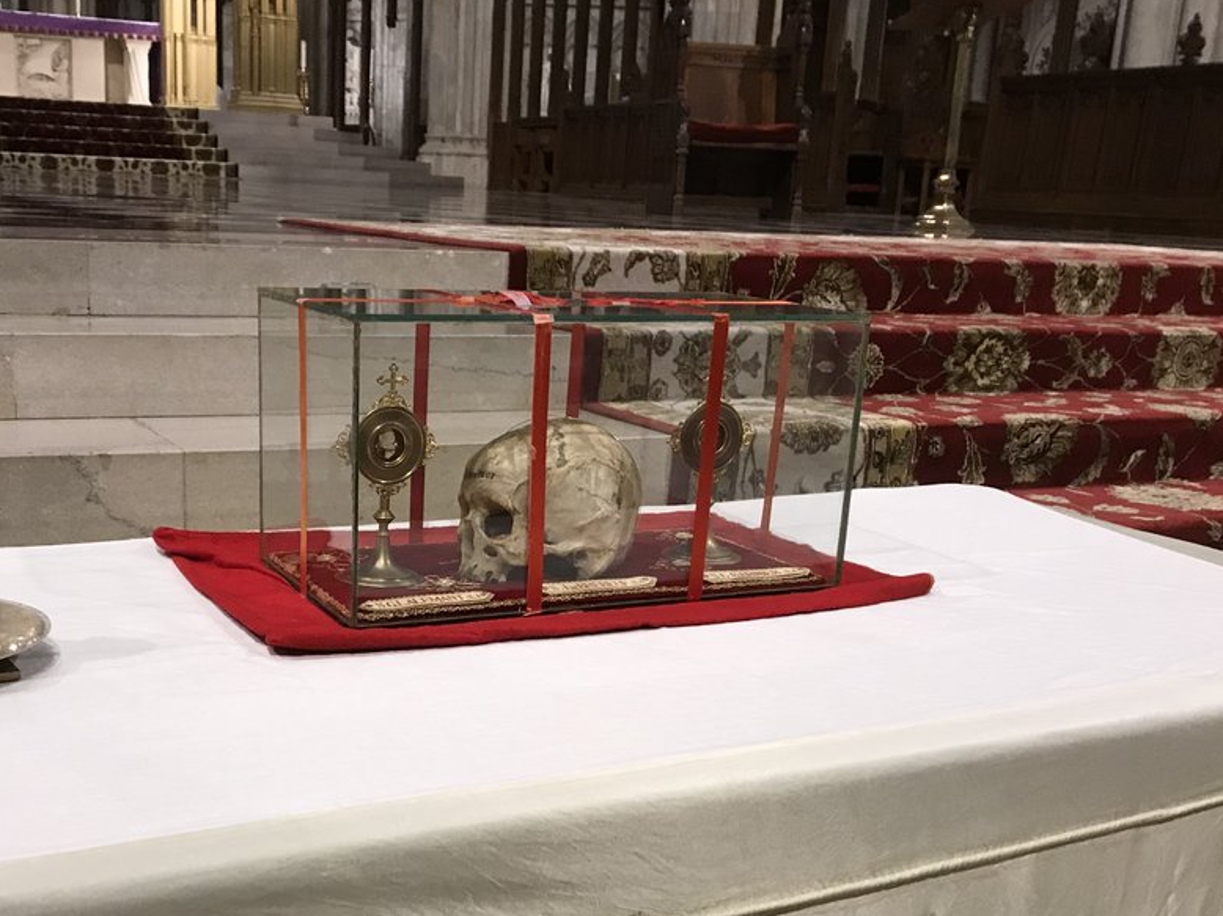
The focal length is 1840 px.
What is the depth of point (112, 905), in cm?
129.5
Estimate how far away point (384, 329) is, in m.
1.661
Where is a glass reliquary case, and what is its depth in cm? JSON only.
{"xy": [547, 448], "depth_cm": 178.6}
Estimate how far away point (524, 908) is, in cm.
144.0
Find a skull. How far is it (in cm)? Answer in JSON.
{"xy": [569, 503], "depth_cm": 183.1}
